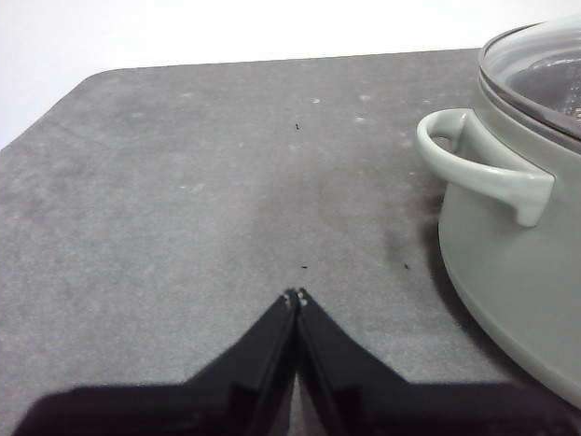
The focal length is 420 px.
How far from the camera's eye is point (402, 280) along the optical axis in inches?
11.48

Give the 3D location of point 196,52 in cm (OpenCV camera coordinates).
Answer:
(-15.8, -27.8, 71.7)

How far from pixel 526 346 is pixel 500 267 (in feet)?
0.135

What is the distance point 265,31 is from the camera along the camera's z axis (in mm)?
699

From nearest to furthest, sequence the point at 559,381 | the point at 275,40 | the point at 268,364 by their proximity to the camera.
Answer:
the point at 268,364 < the point at 559,381 < the point at 275,40

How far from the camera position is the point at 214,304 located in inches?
11.19

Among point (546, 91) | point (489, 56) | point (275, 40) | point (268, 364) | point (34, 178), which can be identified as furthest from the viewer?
point (275, 40)

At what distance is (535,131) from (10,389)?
0.298 m

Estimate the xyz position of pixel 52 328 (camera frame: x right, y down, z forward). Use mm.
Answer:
(-153, 71, 276)

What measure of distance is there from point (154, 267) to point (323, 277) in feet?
0.412

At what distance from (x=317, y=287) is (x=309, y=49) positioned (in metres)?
0.541

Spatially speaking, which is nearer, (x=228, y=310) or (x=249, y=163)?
(x=228, y=310)

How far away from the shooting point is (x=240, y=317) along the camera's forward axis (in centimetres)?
27.4

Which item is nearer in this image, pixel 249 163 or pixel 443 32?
pixel 249 163

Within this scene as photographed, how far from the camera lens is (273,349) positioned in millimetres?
91

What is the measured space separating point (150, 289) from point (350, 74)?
1.558 ft

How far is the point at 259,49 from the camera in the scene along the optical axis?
71.6 centimetres

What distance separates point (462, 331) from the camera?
255mm

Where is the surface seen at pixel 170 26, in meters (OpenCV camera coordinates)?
(-0.195, -0.310, 0.692)

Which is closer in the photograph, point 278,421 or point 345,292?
point 278,421

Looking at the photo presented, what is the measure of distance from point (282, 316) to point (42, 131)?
53.9 cm

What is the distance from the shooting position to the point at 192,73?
0.691 metres

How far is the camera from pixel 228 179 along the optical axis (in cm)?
41.3
